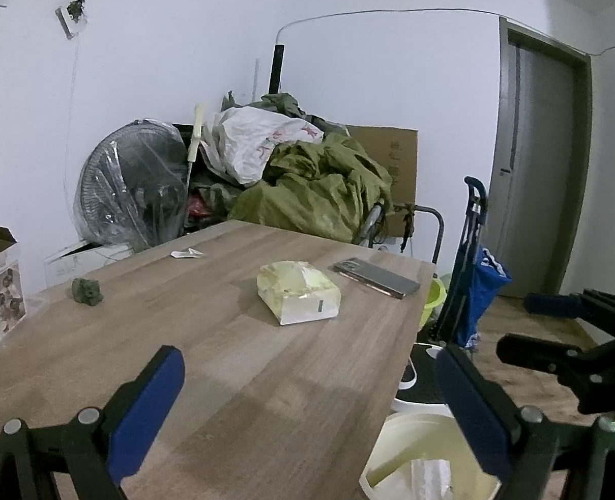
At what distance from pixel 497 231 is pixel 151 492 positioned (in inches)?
103.18

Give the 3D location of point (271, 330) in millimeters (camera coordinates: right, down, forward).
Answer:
(-49, 110, 415)

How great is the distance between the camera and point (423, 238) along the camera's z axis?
2.05 meters

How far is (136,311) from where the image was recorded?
0.42m

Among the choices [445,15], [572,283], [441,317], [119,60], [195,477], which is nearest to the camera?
[195,477]

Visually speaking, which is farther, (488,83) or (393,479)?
(488,83)

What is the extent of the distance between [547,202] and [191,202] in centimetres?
257.1

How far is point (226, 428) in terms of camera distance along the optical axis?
250mm

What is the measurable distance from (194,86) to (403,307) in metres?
1.21

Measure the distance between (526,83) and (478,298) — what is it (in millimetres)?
1884

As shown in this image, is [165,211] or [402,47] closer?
[165,211]

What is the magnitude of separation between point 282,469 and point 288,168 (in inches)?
36.72

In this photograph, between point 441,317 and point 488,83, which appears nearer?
point 441,317

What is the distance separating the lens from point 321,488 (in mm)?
199

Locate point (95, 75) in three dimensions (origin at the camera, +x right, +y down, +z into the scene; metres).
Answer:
(-0.601, -0.501, 0.632)

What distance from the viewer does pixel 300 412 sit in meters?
0.28

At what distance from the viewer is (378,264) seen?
66.6cm

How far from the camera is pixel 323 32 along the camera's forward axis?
181.1cm

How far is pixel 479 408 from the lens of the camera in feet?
0.23

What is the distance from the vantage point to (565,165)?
1.86 metres

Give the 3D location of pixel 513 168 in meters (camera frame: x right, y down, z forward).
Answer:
(1.607, -0.650, 1.999)

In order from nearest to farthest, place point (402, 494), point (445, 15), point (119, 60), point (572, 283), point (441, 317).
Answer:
point (402, 494) → point (119, 60) → point (441, 317) → point (445, 15) → point (572, 283)

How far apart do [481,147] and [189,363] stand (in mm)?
2154
